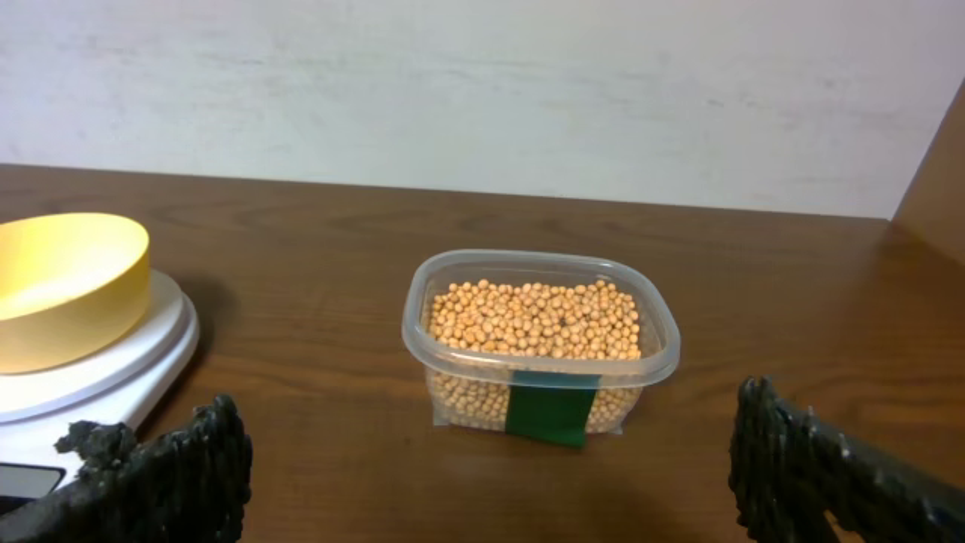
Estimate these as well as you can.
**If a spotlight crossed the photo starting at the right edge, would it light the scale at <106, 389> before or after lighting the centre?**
after

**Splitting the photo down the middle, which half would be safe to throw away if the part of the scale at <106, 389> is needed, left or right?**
right

